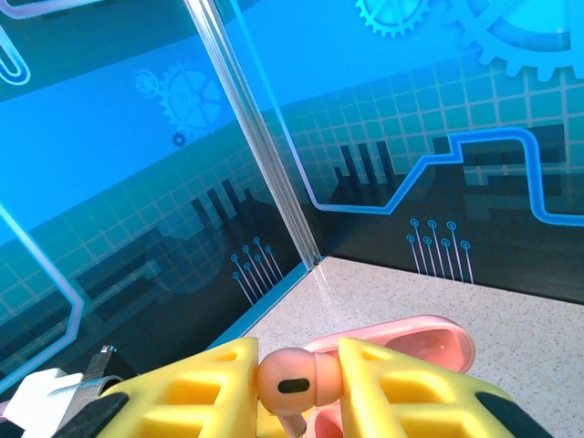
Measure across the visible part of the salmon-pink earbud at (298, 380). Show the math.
Actual size ≈ 1.8 cm
Opposite edges: (268, 410), (325, 354)
Size in the image = sqrt((325 - 268)^2 + (410 - 354)^2) = 80 px
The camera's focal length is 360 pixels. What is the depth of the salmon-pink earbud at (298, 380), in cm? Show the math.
Distance = focal length * actual size / size in the image = 360 * 1.8 / 80 = 8.1 cm
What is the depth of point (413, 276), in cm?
75.0
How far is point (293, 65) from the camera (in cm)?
69.1
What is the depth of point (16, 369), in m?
0.59
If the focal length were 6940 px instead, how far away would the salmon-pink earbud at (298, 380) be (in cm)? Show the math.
Distance = focal length * actual size / size in the image = 6940 * 1.8 / 80 = 156.2 cm
